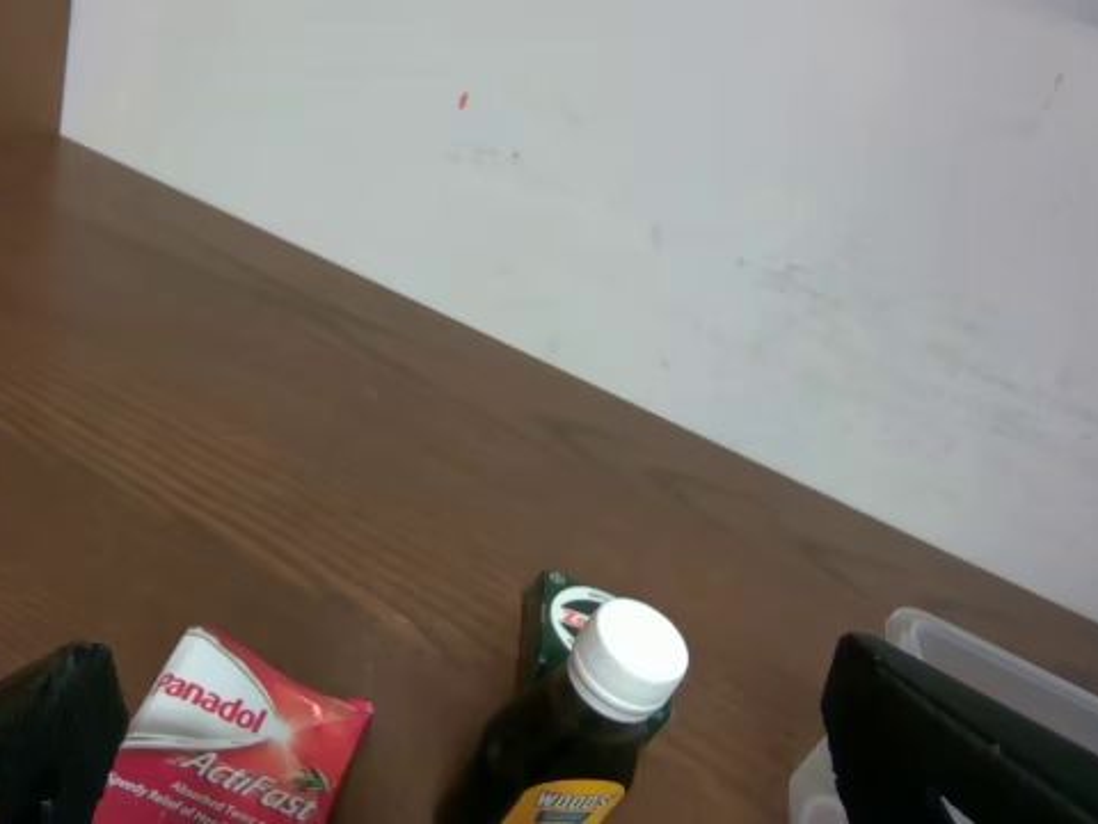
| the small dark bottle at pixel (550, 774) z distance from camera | 21.7 centimeters |
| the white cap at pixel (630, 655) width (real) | 2.9 centimeters |
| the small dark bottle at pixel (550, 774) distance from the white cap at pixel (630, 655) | 4.6 centimeters |
